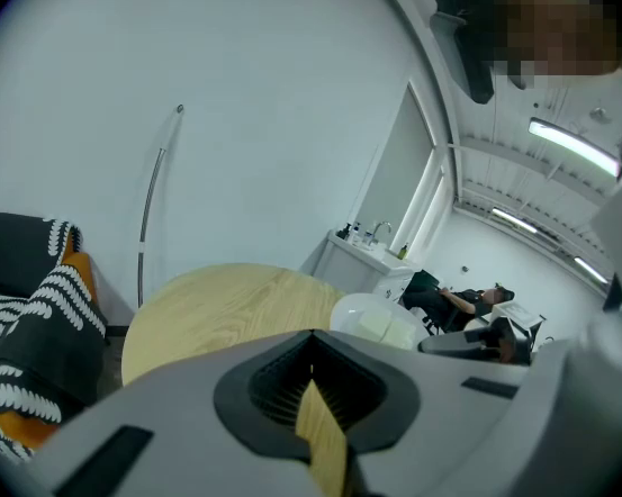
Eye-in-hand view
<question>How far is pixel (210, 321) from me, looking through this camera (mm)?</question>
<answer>Along the camera's viewing axis, pixel (210, 321) is 337 mm out.</answer>
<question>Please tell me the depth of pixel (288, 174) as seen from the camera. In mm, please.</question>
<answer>From the lens, pixel (288, 174) is about 841 mm away.</answer>
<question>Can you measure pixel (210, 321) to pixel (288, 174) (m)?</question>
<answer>Straight-line distance, pixel (210, 321) to pixel (288, 174): 0.75 m.</answer>
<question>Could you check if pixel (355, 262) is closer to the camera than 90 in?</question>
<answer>yes</answer>
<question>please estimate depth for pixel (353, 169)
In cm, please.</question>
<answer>Pixel (353, 169) is at a depth of 111 cm.</answer>
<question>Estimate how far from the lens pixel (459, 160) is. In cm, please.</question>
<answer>Seen from the camera, pixel (459, 160) lies at a depth of 206 cm.</answer>
